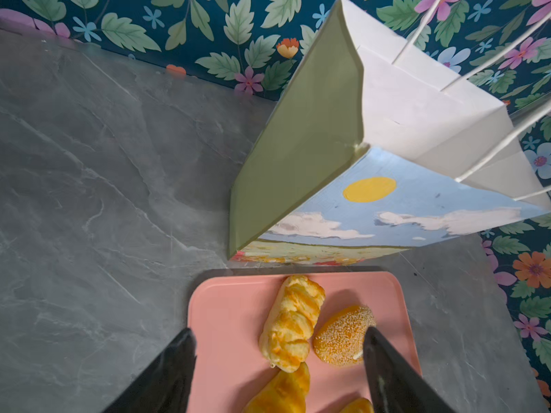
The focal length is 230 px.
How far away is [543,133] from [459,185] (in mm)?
777

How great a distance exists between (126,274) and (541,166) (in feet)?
3.111

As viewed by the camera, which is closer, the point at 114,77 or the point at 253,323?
the point at 253,323

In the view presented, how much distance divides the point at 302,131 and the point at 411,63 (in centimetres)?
11.7

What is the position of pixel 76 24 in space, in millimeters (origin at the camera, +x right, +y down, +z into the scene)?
(-291, -251, 348)

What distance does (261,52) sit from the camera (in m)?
0.414

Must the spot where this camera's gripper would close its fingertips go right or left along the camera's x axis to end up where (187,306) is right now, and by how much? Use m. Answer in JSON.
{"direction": "left", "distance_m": 0.111}

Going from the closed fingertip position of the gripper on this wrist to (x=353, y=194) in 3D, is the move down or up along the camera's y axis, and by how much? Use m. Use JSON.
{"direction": "up", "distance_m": 0.059}

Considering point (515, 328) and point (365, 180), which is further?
point (515, 328)

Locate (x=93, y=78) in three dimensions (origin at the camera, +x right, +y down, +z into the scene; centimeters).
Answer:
(-26.2, -17.3, 34.2)

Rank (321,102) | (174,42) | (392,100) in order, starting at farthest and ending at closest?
(174,42) > (392,100) > (321,102)

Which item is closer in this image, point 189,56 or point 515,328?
point 189,56

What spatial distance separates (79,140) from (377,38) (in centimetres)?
35.8

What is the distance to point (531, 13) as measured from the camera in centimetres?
39.7

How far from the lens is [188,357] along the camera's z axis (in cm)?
8.5

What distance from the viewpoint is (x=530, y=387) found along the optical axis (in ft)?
1.693

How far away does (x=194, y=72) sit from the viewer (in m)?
0.433

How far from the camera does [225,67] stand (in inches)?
17.01

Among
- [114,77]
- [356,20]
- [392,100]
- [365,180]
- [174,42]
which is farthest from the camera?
[174,42]

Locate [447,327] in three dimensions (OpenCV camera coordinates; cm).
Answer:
(36.2, 23.7, 46.9)

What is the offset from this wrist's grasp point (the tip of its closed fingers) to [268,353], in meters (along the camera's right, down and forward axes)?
(-0.010, 0.112, 0.179)

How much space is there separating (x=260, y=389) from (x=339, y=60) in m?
0.336

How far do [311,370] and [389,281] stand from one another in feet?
0.728

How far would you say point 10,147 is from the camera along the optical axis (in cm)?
27.3

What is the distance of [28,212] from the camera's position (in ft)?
0.849

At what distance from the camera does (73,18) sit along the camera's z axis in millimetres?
342

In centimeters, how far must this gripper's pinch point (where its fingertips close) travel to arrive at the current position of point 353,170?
8.2
